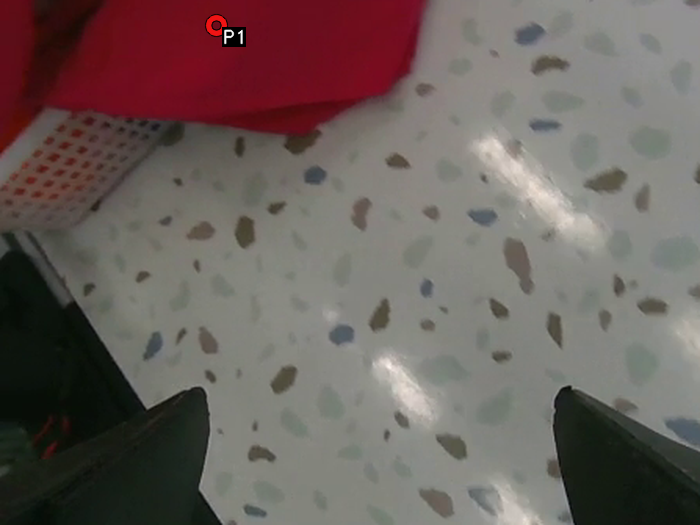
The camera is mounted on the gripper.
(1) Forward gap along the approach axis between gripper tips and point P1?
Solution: 20.2 cm
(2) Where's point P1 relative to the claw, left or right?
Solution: left
